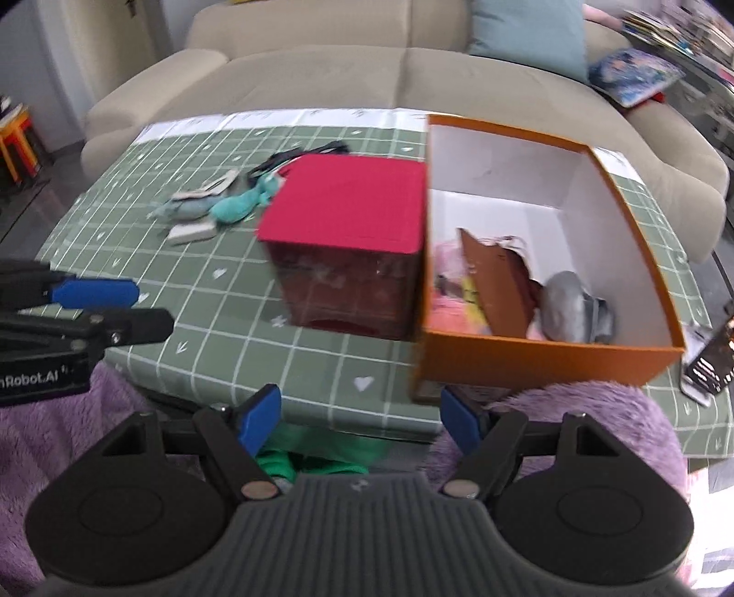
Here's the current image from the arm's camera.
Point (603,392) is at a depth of nineteen centimetres.
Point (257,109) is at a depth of sixty-four centimetres.
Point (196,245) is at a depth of thirty-nine centimetres.
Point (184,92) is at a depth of eighty-two centimetres.
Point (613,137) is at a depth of fifty-eight centimetres.
